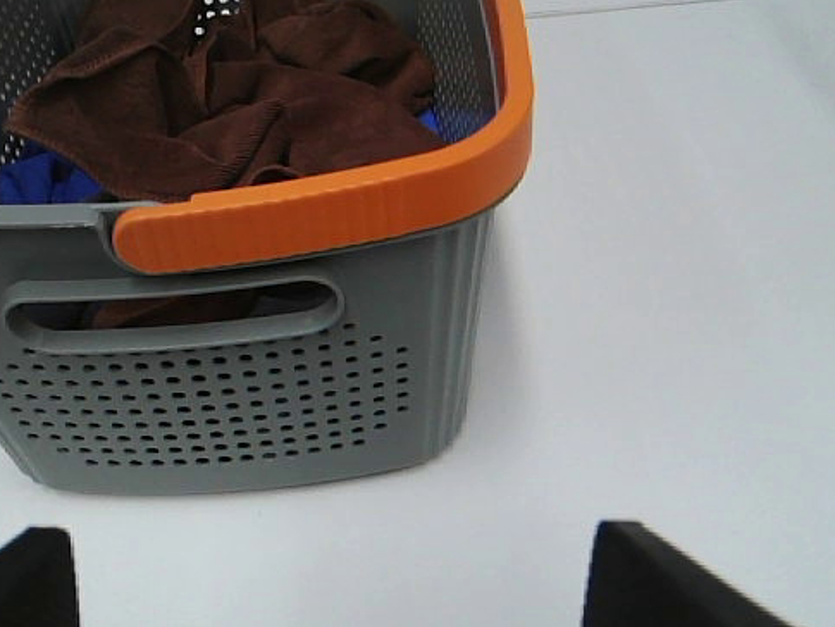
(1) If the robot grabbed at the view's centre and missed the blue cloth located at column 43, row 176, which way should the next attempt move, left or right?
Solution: Left.
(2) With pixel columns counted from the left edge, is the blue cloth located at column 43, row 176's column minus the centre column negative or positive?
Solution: Negative.
